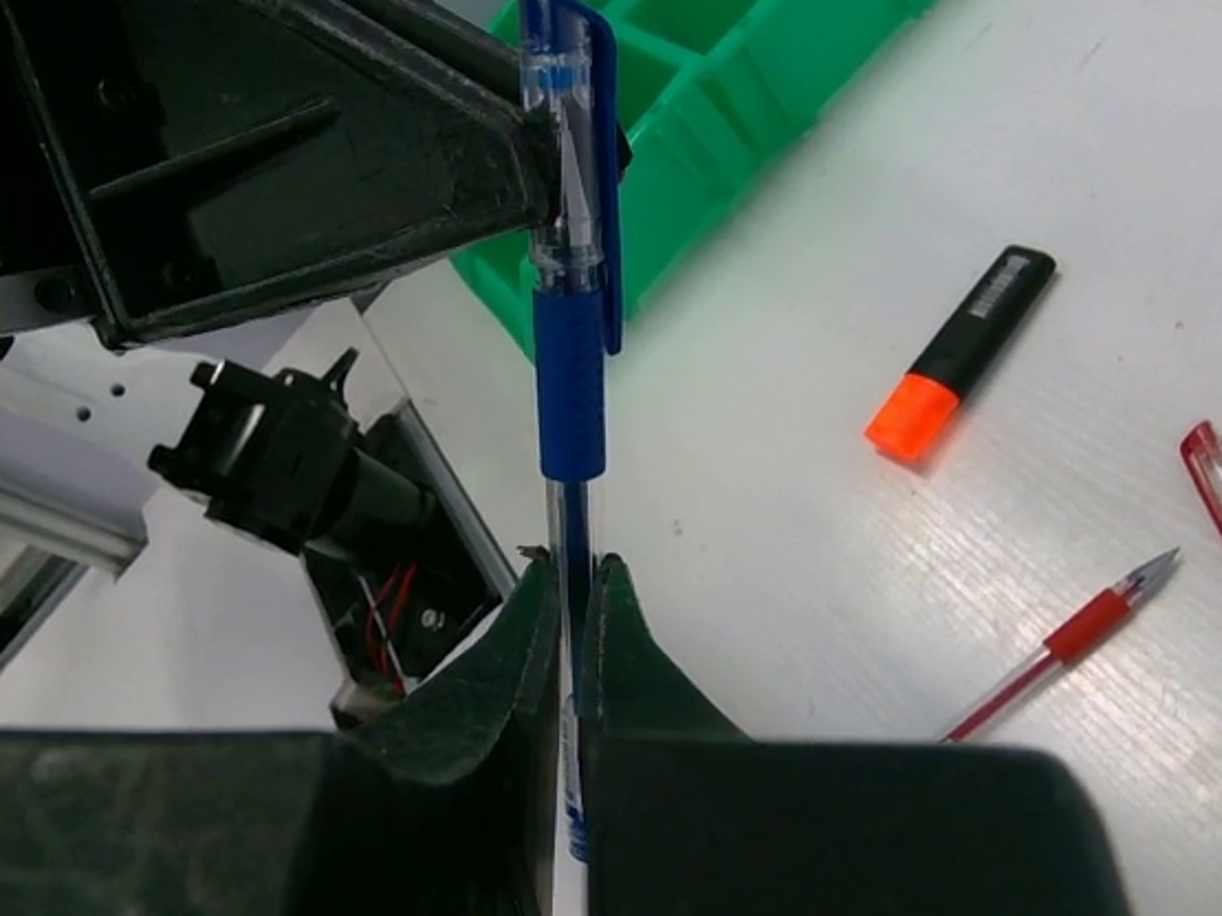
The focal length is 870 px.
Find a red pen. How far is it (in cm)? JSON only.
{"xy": [1057, 644], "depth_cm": 29.5}
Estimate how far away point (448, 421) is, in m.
0.569
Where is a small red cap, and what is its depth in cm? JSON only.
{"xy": [1216, 478], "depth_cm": 29.1}
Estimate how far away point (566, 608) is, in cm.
12.6
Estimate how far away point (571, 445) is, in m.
0.128
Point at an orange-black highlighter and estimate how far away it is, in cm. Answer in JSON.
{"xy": [958, 353], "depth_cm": 35.6}
